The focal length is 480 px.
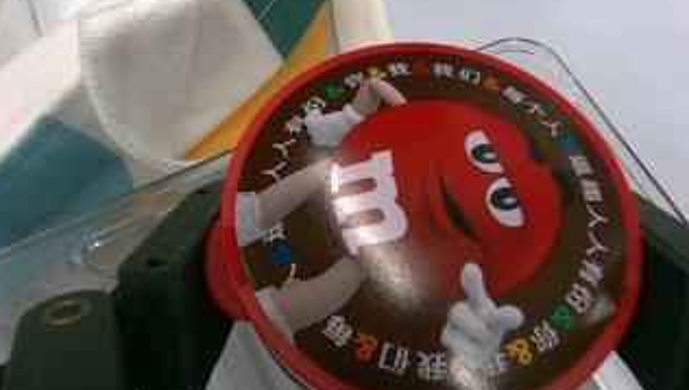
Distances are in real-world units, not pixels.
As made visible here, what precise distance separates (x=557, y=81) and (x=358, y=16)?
0.090 metres

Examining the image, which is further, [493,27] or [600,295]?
[493,27]

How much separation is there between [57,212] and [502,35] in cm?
18.0

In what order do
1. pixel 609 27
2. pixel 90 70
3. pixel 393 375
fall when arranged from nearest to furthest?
pixel 393 375 < pixel 90 70 < pixel 609 27

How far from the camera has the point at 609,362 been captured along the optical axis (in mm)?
153

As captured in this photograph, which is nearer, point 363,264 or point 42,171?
point 363,264

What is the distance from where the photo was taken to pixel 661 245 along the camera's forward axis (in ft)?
0.230

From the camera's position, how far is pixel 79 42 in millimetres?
88

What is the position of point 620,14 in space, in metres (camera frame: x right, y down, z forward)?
(0.126, -0.083, 0.206)

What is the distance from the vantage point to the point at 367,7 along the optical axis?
0.206 metres

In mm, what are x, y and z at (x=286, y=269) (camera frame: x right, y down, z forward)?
(-8, 11, 70)

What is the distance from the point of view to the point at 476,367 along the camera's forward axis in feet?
0.213

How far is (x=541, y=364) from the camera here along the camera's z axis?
0.213 ft

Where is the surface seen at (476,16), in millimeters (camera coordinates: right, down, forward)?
(60, -81, 208)

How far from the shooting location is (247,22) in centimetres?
12.0

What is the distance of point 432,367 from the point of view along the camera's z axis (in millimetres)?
65

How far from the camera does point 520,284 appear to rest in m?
0.069

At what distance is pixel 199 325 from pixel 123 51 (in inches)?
2.15

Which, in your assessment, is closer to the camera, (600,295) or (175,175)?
(600,295)

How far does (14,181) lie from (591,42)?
21.3cm

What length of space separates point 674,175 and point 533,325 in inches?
5.99

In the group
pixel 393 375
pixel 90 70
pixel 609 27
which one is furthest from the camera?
pixel 609 27

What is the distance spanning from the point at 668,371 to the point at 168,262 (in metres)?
0.074
